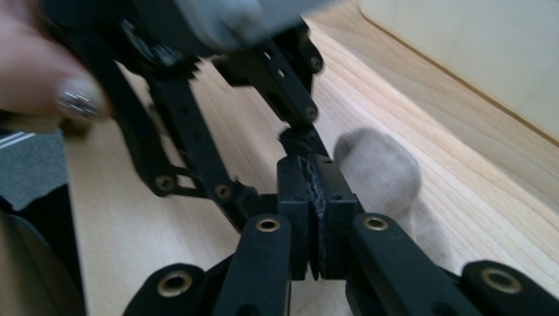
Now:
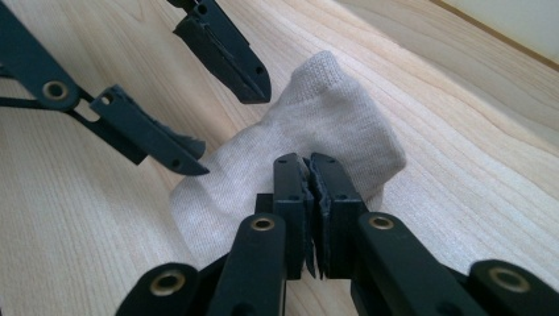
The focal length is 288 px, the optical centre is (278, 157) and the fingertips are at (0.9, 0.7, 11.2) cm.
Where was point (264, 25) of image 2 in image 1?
[336, 107]
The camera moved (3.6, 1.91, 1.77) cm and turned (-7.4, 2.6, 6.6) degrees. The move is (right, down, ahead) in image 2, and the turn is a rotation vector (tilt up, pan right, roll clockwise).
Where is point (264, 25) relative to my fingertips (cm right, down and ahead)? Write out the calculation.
In image 1: (336, 107)
Lens distortion: small
Corrected for the turn = (336, 107) rotated by (7.4, -2.6, -6.6) degrees = (316, 62)
Shift in x = 316 - 264 = 52 px
Pixels from centre = 316 - 278 = 38 px
Depth = (focal length · move right - pixels from centre · move ahead) / shift = (288 · 3.6 - 38 · 1.77) / 52 = (1036.8 - 67.26) / 52 = 969.54 / 52 = 18.6 cm
Right of the camera ≈ -1.0 cm
Down from the camera ≈ -8.7 cm
From the fingertips = (right, down, depth) - fingertips = (-1.0, -8.7, 18.6) - (0.9, 0.7, 11.2) = (-1.9, -9.4, 7.4) cm
Between the fingers? no
